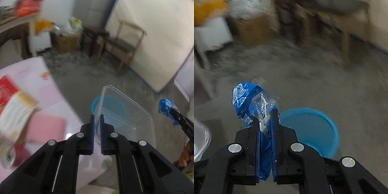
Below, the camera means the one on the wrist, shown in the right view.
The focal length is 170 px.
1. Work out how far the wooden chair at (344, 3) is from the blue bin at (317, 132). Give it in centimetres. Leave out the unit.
83.1
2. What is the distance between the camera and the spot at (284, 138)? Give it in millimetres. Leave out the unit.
84
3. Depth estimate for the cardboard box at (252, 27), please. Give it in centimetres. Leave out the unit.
139.6
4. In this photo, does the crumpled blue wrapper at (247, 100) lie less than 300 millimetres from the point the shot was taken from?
Yes.
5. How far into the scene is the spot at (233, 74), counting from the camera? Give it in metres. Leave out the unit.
1.273
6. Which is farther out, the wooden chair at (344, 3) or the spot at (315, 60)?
spot at (315, 60)
